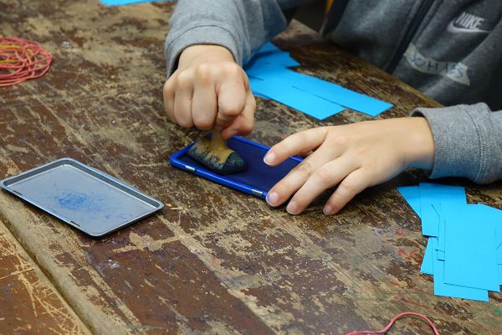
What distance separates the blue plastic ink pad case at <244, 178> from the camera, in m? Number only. 0.853
